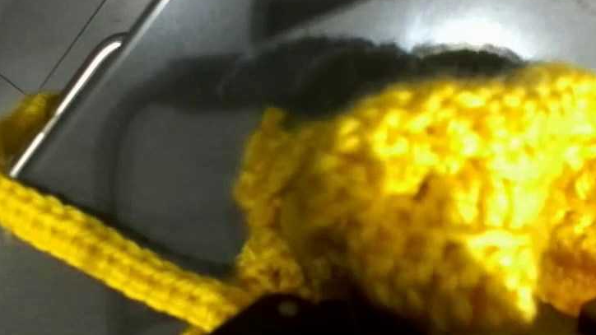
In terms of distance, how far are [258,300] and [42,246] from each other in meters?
0.079

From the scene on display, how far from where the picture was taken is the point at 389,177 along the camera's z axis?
12.2cm

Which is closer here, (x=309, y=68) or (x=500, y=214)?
(x=500, y=214)

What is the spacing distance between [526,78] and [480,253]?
50mm

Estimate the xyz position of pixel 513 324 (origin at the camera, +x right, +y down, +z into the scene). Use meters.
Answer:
(0.039, 0.029, 0.107)

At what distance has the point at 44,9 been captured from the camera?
1.038 metres

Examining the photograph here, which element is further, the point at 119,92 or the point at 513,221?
the point at 119,92

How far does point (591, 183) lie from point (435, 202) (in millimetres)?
44

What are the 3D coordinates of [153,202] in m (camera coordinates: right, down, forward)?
(-0.041, 0.010, 0.173)

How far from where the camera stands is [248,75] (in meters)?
0.166

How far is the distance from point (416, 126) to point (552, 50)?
0.066 metres

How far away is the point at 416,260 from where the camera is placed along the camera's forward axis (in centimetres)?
11.2

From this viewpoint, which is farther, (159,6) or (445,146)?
(159,6)

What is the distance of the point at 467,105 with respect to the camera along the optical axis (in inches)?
5.03

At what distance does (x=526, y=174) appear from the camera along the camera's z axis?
0.123 metres

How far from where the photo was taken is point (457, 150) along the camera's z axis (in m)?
0.123

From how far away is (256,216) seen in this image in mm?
143

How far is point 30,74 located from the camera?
1.065m

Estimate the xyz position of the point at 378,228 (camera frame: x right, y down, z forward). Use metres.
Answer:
(0.016, 0.012, 0.118)

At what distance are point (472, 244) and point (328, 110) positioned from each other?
70mm

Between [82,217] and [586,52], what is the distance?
0.480 ft
